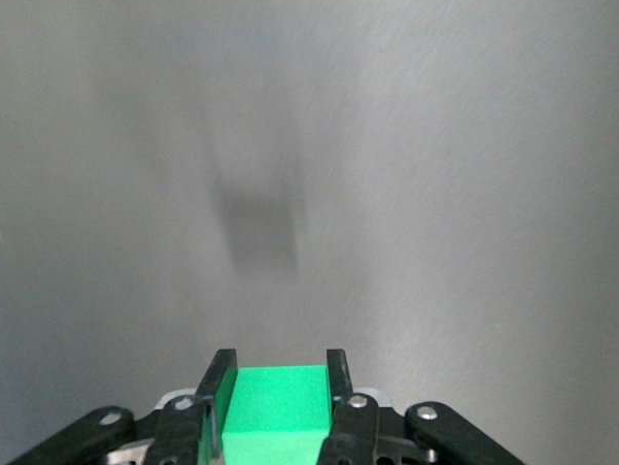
the green cube near column 275, row 409 or the point at column 294, row 314 in front ... the green cube near column 275, row 409
the point at column 57, row 324 depth from viewpoint ... 256 millimetres
the point at column 32, row 187 z-depth ... 236 millimetres
measured distance the green cube near column 275, row 409 to the point at column 454, row 120 ... 167 millimetres
camera-to-point at column 569, row 179 distance ... 212 millimetres
